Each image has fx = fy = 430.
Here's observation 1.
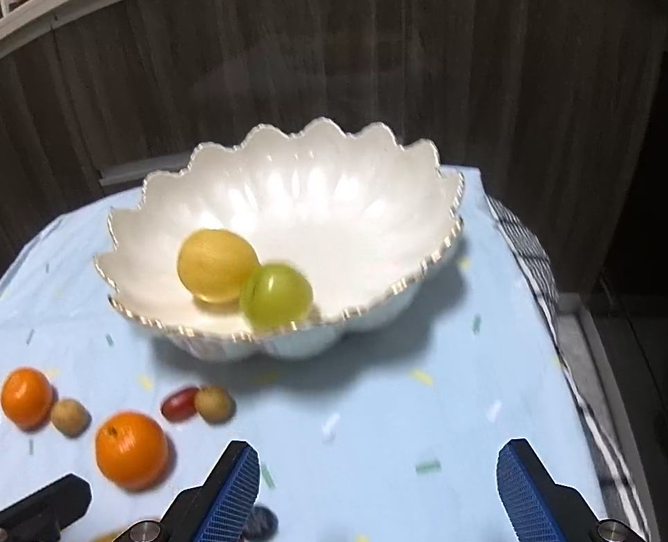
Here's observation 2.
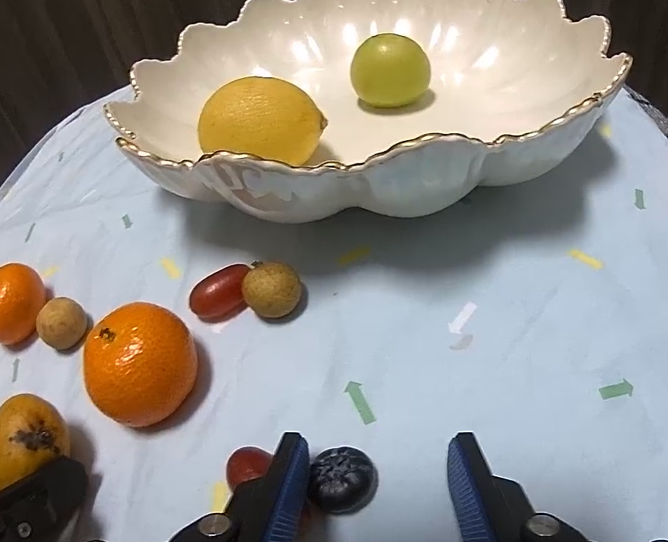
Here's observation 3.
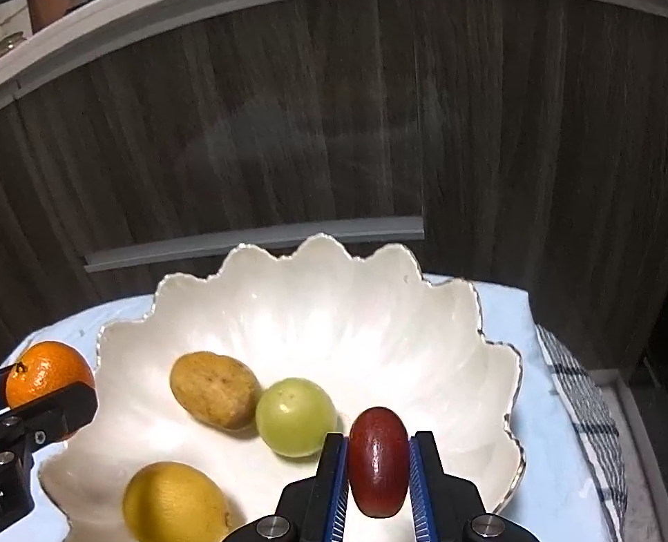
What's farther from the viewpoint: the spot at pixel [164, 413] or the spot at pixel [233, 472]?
That would be the spot at pixel [164, 413].
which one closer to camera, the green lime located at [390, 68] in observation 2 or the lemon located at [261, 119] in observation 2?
The lemon is closest.
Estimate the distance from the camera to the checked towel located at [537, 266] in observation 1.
That's 32.5 cm.
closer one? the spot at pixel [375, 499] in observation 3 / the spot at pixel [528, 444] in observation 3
The spot at pixel [375, 499] in observation 3 is the nearer one.
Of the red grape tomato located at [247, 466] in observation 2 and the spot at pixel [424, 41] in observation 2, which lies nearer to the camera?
That's the red grape tomato located at [247, 466] in observation 2.
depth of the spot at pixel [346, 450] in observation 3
I'd estimate 11.1 cm.
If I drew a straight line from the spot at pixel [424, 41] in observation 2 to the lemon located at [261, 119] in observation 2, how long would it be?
About 18.3 cm apart.
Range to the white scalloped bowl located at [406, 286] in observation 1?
Estimated at 22.3 cm.
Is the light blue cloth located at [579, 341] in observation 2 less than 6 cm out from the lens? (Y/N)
N
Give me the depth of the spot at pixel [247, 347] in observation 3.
Looks like 31.8 cm.
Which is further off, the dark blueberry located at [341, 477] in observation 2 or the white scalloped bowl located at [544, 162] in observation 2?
The white scalloped bowl is farther.
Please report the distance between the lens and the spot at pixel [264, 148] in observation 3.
The camera is 53.1 cm from the spot at pixel [264, 148] in observation 3.
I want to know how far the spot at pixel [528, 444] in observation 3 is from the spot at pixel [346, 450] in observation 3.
That's roughly 16.4 cm.
